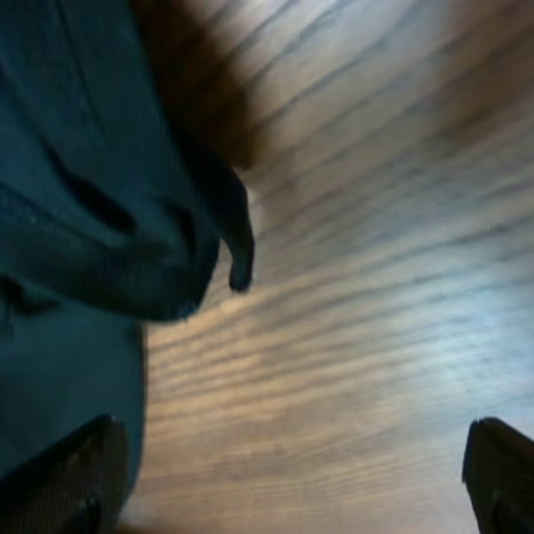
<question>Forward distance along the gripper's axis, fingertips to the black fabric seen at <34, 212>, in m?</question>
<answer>Close to 0.047 meters.</answer>
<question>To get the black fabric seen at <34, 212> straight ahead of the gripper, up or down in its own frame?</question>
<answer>Go up.</answer>
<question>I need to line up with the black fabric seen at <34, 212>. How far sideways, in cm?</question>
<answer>About 6.8 centimeters left.</answer>
